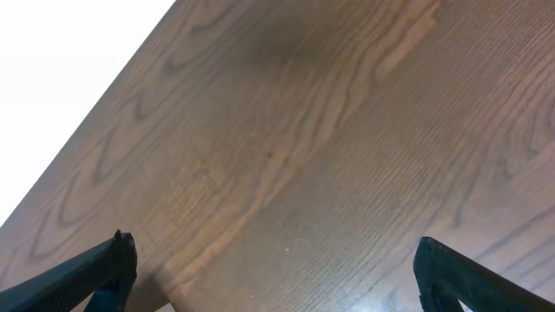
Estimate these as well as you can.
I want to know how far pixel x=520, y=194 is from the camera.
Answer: 303 millimeters
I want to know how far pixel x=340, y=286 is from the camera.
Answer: 347 millimeters
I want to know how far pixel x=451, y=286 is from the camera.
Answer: 76 millimeters
